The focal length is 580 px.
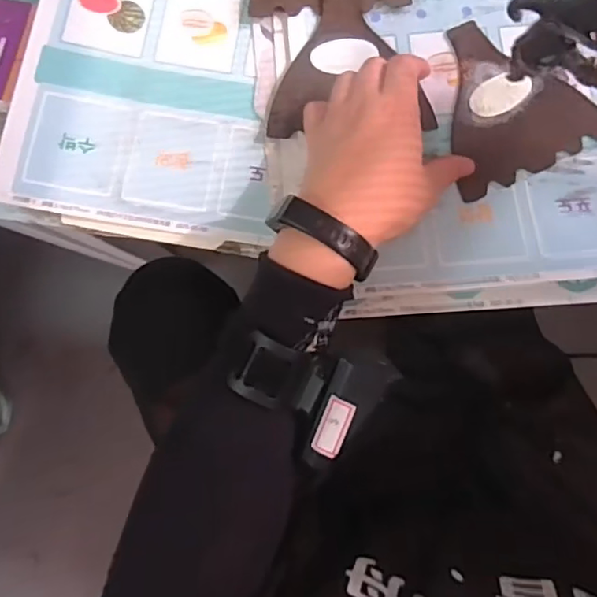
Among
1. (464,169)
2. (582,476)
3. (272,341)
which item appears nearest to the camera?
(272,341)

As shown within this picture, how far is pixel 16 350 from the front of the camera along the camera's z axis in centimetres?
114.5

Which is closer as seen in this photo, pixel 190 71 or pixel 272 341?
pixel 272 341

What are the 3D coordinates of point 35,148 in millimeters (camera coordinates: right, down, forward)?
(-189, -110, 406)

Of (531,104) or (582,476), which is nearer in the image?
(531,104)

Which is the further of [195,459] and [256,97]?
[256,97]

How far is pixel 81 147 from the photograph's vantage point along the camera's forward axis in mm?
411

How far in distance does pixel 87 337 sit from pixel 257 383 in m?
0.887

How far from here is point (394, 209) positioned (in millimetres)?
339

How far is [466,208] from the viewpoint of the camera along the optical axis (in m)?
0.413

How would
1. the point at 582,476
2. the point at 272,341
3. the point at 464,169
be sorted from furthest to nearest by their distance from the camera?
the point at 582,476 > the point at 464,169 > the point at 272,341

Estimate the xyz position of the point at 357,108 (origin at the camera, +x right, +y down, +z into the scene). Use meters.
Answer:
(0.037, -0.123, 0.356)

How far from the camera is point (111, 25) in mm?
413

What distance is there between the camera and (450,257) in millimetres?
409

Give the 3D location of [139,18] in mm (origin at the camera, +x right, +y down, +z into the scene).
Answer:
(-123, -218, 418)

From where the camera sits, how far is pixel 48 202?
41.0cm

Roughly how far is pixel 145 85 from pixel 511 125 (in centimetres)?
27.3

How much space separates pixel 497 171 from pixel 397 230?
118mm

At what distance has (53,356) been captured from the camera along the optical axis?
1.133 m

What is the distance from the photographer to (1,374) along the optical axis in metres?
1.160

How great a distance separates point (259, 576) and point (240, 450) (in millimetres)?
64

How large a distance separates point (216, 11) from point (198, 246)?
18.5 centimetres

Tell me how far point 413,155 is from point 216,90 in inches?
6.57
